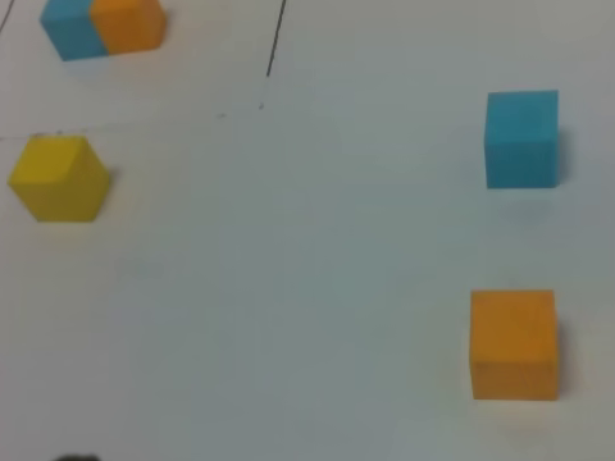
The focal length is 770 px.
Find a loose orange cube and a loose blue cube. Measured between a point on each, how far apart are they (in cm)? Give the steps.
Loose orange cube: pixel (515, 345), depth ≈ 35.9 cm
Loose blue cube: pixel (523, 138), depth ≈ 43.3 cm
Gap across the image ≈ 11.2 cm
Depth gap = 43.3 − 35.9 = 7.4 cm
Distance = √(gap across the image² + depth gap²) = √(11.2² + 7.4²) = 13.4 cm
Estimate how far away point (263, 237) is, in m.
0.477
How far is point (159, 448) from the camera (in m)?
0.399
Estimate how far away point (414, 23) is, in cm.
58.2
